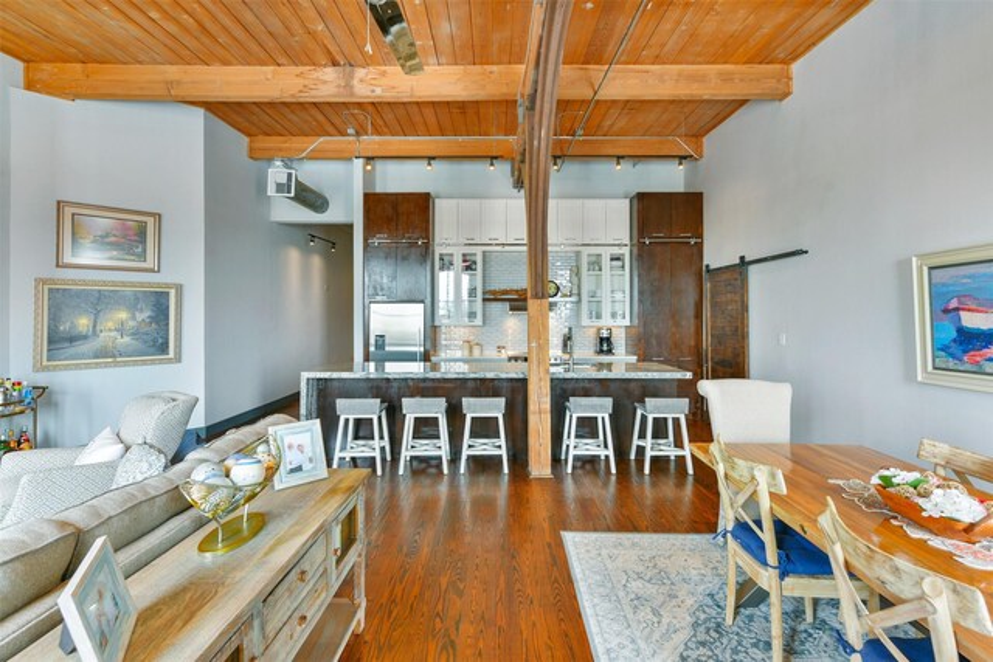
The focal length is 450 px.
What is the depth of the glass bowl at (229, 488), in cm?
128.4
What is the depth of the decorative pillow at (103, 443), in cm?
215.2
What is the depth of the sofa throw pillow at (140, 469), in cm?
190.8
